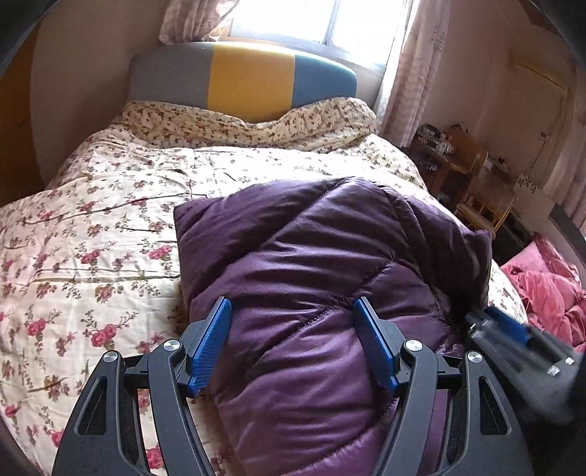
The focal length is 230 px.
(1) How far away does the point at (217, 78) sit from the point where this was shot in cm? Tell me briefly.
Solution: The camera is separated from the point at (217, 78) by 69.8cm.
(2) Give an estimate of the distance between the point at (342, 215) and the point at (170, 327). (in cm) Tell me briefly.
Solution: Straight-line distance, the point at (342, 215) to the point at (170, 327): 17.4cm.
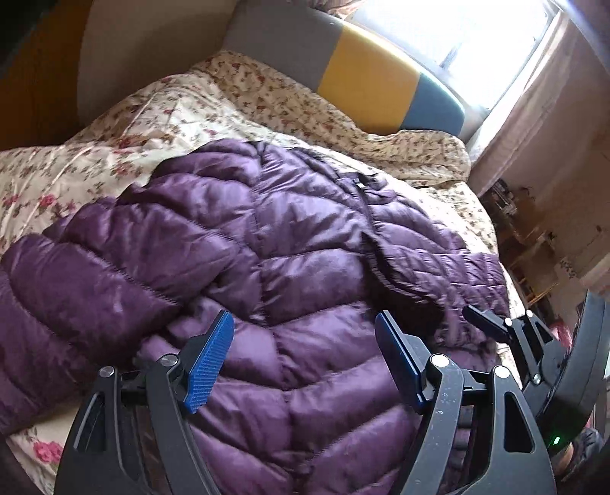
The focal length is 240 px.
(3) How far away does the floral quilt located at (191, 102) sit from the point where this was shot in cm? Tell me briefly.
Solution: The camera is separated from the floral quilt located at (191, 102) by 37.4cm.
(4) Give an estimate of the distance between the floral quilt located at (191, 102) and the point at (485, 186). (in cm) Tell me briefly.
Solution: Straight-line distance, the floral quilt located at (191, 102) to the point at (485, 186): 155.4cm.
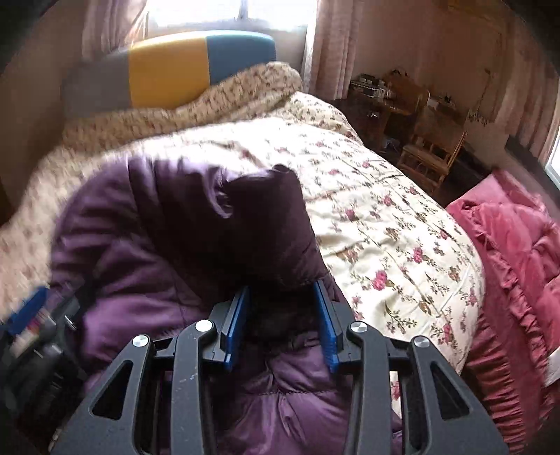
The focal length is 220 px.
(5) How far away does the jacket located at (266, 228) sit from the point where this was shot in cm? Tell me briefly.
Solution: The camera is separated from the jacket located at (266, 228) by 9.8cm.
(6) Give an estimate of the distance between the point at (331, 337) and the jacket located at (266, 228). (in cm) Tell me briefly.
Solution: Straight-line distance, the point at (331, 337) to the jacket located at (266, 228): 5.5cm.
